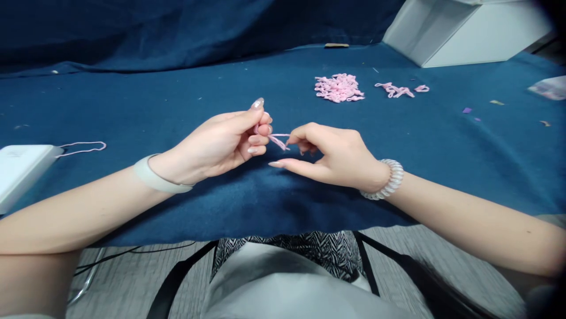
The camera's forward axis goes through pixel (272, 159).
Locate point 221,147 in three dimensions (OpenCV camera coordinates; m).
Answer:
(-0.046, -0.014, 0.126)

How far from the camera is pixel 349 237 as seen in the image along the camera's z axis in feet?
1.216

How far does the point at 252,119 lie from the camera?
13.5 cm

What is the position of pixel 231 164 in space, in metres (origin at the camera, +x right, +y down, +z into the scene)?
(-0.047, 0.009, 0.160)

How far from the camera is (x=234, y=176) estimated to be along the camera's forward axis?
0.223 m

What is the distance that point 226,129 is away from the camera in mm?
126

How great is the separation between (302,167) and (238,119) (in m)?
0.092

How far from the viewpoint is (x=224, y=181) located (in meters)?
0.218

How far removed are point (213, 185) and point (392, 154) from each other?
305 mm

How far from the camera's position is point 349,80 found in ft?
1.114

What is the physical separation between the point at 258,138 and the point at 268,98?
0.829 feet

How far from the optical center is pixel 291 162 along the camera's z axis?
0.156 meters

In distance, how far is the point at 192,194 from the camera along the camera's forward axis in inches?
8.24

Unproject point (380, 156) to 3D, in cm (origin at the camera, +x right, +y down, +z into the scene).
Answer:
(18.6, -0.5, 23.7)

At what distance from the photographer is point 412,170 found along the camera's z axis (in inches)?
8.79

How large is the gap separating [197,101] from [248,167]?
0.897 feet

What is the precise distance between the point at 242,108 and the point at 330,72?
283mm
